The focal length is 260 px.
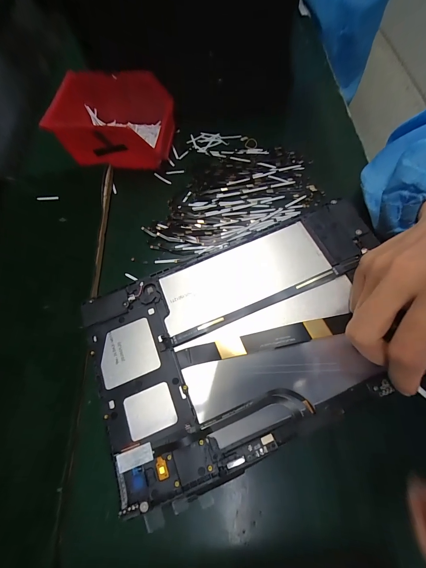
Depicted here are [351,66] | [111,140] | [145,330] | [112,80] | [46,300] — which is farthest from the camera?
[351,66]

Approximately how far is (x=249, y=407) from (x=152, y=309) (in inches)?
3.95

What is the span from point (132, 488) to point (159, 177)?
350 millimetres

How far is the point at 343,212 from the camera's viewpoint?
21.4cm

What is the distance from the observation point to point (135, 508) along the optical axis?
5.73 inches

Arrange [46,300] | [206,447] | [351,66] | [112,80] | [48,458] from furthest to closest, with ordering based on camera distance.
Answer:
[351,66] → [112,80] → [46,300] → [48,458] → [206,447]

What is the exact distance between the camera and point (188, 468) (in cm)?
15.3

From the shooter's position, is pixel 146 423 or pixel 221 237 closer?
pixel 146 423

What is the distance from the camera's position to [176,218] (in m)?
0.332

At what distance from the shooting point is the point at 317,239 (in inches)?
8.19

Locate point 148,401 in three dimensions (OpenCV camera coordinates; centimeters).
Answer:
(-4.4, 8.0, 17.3)

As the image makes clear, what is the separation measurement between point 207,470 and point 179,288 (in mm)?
126

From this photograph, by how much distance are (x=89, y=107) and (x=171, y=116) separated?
0.126 meters

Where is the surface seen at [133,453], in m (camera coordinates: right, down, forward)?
(-0.050, 0.107, 0.159)

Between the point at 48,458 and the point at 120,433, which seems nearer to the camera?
the point at 120,433

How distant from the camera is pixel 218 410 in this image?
16.7 cm

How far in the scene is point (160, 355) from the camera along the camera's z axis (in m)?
0.185

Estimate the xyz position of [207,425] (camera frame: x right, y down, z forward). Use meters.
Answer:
(-0.003, 0.092, 0.162)

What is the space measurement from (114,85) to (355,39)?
2.097 ft

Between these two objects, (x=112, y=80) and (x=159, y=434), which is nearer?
(x=159, y=434)

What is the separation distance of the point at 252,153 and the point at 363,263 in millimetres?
265

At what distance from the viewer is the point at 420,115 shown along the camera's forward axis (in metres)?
0.264

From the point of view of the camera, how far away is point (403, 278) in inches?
5.19
